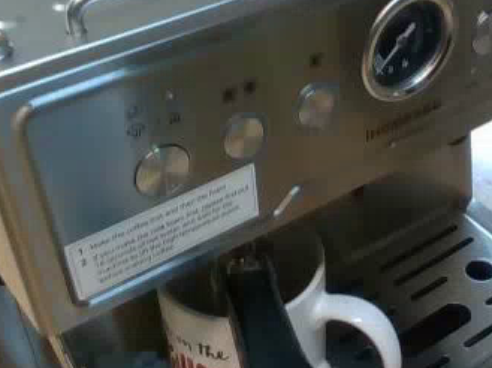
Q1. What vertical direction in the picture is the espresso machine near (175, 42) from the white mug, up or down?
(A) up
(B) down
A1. A

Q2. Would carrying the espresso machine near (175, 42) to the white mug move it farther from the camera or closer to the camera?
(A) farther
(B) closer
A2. A

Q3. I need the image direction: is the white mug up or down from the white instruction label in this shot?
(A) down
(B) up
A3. A

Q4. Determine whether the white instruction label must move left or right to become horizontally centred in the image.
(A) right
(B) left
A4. A

